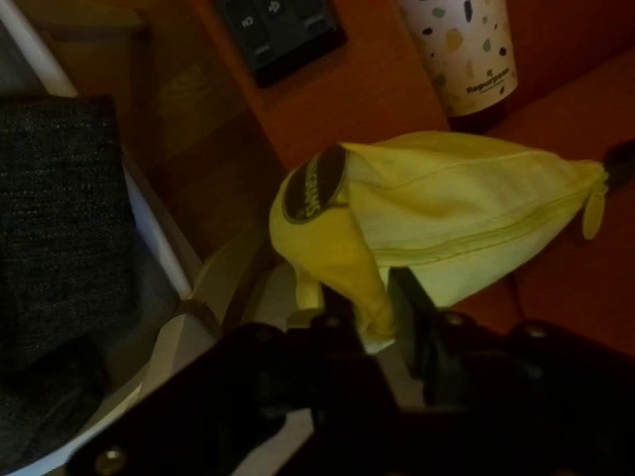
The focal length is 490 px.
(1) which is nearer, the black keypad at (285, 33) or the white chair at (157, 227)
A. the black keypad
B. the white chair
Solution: A. the black keypad
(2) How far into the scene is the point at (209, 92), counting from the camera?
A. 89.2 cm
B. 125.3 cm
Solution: A. 89.2 cm
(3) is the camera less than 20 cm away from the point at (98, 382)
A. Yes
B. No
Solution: B. No
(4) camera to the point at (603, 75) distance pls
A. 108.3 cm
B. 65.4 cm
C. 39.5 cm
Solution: C. 39.5 cm
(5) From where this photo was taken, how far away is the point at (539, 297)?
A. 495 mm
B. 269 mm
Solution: B. 269 mm
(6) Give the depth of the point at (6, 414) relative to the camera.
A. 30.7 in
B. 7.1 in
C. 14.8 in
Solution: C. 14.8 in
